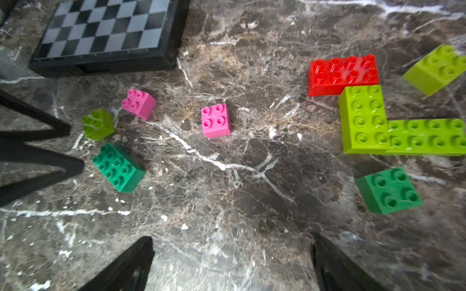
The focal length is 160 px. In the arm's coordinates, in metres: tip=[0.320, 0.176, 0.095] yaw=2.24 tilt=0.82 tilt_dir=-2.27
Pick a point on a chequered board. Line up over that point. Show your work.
Chequered board: at (91, 26)
Where the gripper would land: (248, 228)
Error right in the picture ≈ -0.256 m
Error up in the picture ≈ 0.293 m
Picture right, in the arm's axes = (cos(yaw), sin(yaw)) = (cos(2.24), sin(2.24)) = (-0.620, 0.784)
Picture up, in the arm's axes = (-sin(yaw), cos(yaw)) = (-0.784, -0.620)
Move = error right × picture right + error up × picture up = -0.256 × (-0.620, 0.784) + 0.293 × (-0.784, -0.620) = (-0.071, -0.382) m
Goal = tip + move = (0.320, 0.176) + (-0.071, -0.382) = (0.249, -0.206) m
Length of the move = √((-0.071)² + (-0.382)²) = 0.389 m
Lined up already (within 0.02 m)? 0.389 ≥ 0.02, so no
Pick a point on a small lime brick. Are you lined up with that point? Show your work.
Small lime brick: at (97, 128)
Where the gripper would land: (248, 228)
Error right in the picture ≈ -0.206 m
Error up in the picture ≈ 0.117 m
Picture right, in the arm's axes = (cos(yaw), sin(yaw)) = (cos(2.24), sin(2.24)) = (-0.620, 0.784)
Picture up, in the arm's axes = (-sin(yaw), cos(yaw)) = (-0.784, -0.620)
Move = error right × picture right + error up × picture up = -0.206 × (-0.620, 0.784) + 0.117 × (-0.784, -0.620) = (0.036, -0.234) m
Goal = tip + move = (0.320, 0.176) + (0.036, -0.234) = (0.356, -0.058) m
Length of the move = √(0.036² + (-0.234)²) = 0.237 m
Lined up (within 0.02 m)? 0.237 ≥ 0.02, so no
